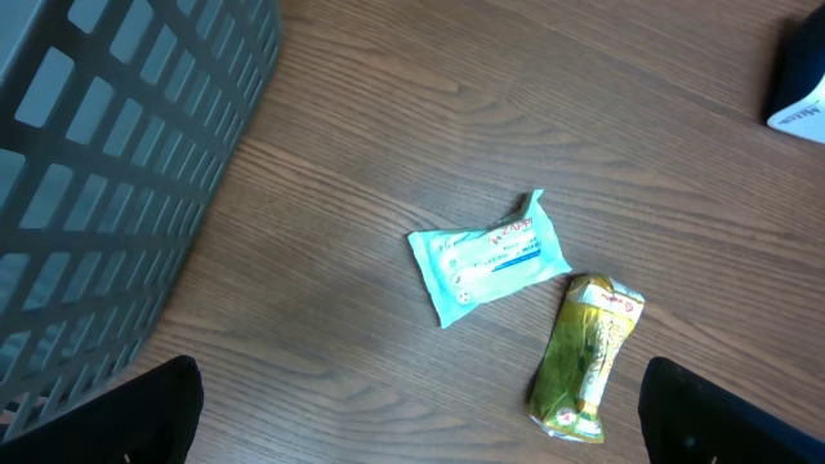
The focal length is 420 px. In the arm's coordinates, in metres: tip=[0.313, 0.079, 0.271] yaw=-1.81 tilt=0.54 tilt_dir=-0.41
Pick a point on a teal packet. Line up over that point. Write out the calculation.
Teal packet: pixel (480, 263)
Where the gripper would land: (380, 295)
Error right in the picture ≈ 0.081 m
Error up in the picture ≈ 0.029 m
Picture right, in the arm's axes = (cos(yaw), sin(yaw)) = (cos(-1.81), sin(-1.81)) = (-0.237, -0.972)
Picture up, in the arm's axes = (-sin(yaw), cos(yaw)) = (0.972, -0.237)
Move = error right × picture right + error up × picture up = 0.081 × (-0.237, -0.972) + 0.029 × (0.972, -0.237) = (0.009, -0.086) m
Target = tip + move = (0.313, 0.079) + (0.009, -0.086) = (0.322, -0.007) m
Distance to move = √(0.009² + (-0.086)²) = 0.086 m
Already lined up (within 0.02 m)? 0.086 ≥ 0.02, so no
